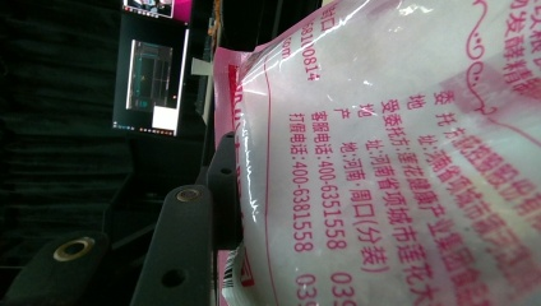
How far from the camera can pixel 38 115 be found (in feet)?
5.163

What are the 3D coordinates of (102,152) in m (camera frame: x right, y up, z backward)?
(-1.009, 0.006, -1.656)

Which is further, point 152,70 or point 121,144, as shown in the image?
point 121,144

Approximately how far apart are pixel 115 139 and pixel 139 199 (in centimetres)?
45.9

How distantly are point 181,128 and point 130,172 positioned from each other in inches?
17.35

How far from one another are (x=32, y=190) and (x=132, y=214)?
0.842m

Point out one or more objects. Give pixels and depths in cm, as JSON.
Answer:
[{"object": "lit monitor", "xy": [153, 82], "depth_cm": 140.8}]

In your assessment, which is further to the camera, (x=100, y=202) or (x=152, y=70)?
(x=100, y=202)

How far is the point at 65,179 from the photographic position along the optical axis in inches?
64.99

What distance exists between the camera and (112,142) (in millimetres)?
1653

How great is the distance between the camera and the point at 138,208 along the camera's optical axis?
1345mm

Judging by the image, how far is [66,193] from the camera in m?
1.665

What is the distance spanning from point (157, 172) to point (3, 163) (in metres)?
0.877

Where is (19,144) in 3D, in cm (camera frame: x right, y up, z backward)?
(-144.3, 5.0, -158.1)

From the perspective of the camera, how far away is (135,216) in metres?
1.299

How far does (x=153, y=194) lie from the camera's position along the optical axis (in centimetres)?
153.8

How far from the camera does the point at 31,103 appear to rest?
1558mm
